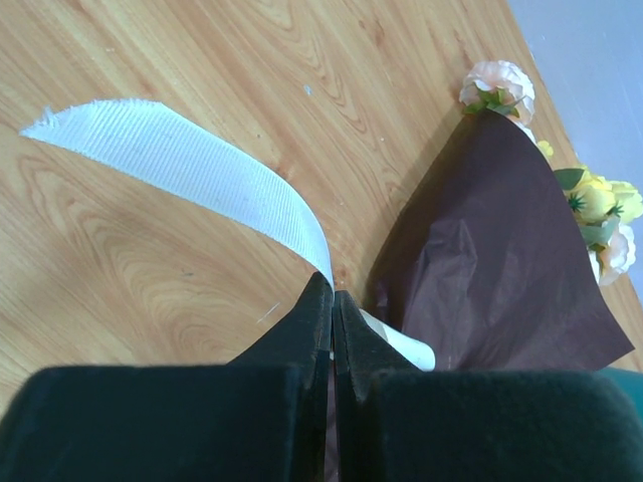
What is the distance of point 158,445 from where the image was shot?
31 millimetres

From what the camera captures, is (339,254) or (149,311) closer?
(149,311)

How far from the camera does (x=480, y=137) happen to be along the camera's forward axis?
39.0 centimetres

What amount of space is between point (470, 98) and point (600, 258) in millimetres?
203

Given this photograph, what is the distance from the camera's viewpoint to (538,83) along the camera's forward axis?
0.555 meters

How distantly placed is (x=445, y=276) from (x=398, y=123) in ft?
0.499

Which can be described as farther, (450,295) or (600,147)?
(600,147)

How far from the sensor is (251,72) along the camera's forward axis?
31.4cm

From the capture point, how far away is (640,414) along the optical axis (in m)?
0.460

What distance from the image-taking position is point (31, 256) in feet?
0.757

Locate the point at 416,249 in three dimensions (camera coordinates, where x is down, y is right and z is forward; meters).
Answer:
(0.007, 0.074, 0.335)

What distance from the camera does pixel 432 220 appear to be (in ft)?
1.125

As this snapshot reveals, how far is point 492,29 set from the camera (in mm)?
502

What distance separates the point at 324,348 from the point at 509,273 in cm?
30.7

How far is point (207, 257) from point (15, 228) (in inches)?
4.06

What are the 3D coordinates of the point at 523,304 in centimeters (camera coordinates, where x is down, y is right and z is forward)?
(5.5, 17.4, 36.3)

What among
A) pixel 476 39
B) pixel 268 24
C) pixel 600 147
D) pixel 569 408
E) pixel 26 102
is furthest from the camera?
pixel 600 147
